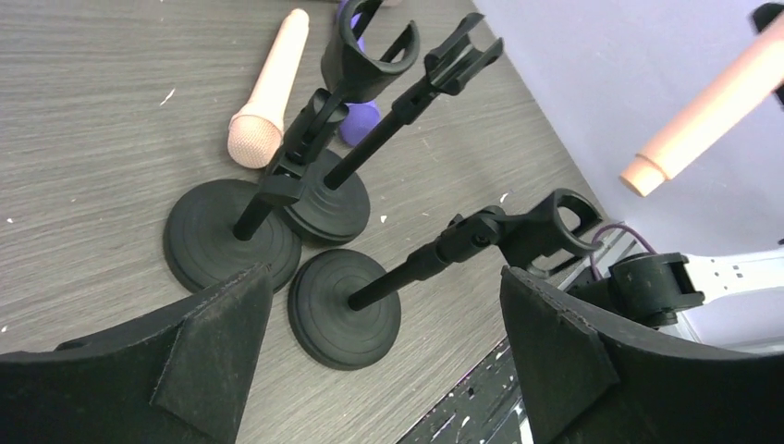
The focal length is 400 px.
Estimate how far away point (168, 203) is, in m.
0.328
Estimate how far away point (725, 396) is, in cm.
5.1
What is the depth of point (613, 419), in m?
0.074
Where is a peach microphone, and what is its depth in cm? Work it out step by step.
Position in the image: (747, 82)
Opposite edges: (699, 94), (731, 127)
Span in pixels = √((731 − 699)² + (127 − 94)²) = 46 px
Actual span ≈ 3.2 cm
Depth = focal length × actual span / span in pixels = 400 × 3.2 / 46 = 27.8 cm
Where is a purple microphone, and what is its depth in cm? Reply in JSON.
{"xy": [363, 119], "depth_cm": 43.8}
